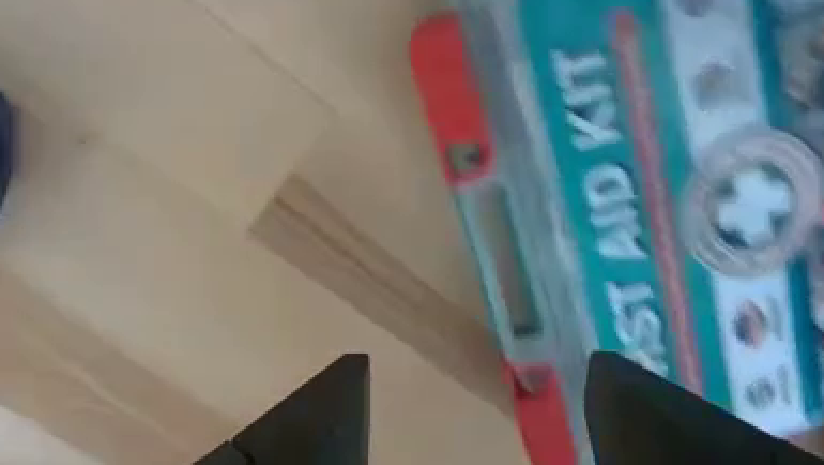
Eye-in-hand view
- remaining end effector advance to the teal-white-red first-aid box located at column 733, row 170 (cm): 6.0
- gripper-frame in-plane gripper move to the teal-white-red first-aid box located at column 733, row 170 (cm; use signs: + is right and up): [6.2, 1.9]
